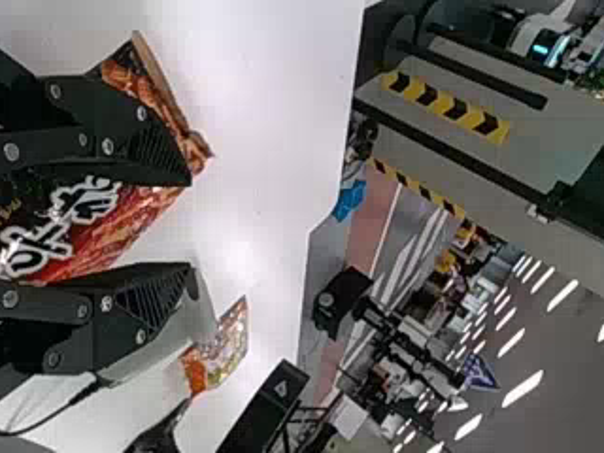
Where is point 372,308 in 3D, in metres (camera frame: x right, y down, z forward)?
(0.698, 0.807, 3.997)

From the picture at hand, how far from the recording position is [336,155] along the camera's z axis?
0.715 metres

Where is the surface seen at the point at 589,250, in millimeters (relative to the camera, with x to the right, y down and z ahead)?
(1602, 132, 2189)

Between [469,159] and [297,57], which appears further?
[469,159]

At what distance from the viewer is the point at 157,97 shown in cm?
35.1

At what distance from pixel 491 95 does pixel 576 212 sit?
1.259 meters

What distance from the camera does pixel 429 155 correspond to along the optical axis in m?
2.563

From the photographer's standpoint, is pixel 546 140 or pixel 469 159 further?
pixel 546 140

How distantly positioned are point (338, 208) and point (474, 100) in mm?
1128

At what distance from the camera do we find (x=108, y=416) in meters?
0.635

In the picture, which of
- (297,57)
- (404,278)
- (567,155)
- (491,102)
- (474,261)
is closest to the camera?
(297,57)

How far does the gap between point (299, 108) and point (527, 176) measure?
82.38 inches

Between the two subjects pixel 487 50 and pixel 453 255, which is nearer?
pixel 487 50

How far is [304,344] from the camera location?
4.445 m

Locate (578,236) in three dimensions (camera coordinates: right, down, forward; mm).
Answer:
(1540, 58, 2193)

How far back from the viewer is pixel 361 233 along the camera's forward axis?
3613 mm

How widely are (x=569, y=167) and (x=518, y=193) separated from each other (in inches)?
34.34

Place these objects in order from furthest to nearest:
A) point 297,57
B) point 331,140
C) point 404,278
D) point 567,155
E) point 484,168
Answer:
1. point 404,278
2. point 567,155
3. point 484,168
4. point 331,140
5. point 297,57

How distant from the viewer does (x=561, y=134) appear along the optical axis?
7.176 ft

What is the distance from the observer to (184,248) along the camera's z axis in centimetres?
51.4

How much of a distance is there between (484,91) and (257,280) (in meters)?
2.222

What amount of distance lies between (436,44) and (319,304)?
7.879 feet

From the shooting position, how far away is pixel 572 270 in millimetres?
2323
